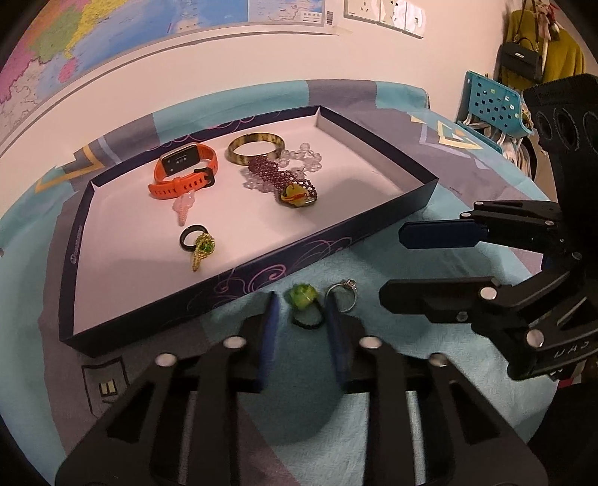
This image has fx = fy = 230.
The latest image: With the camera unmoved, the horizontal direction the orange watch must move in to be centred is right.
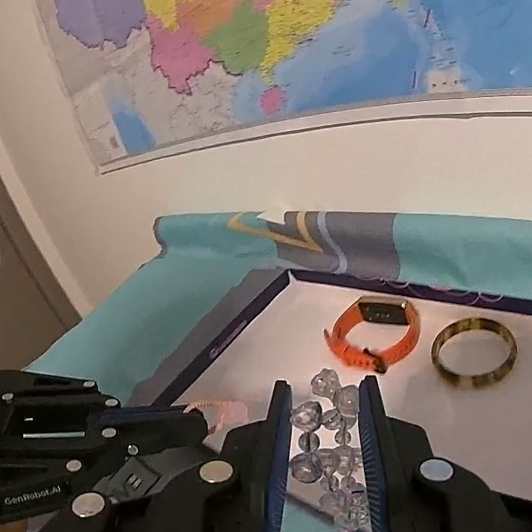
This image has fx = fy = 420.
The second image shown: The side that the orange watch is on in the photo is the right.
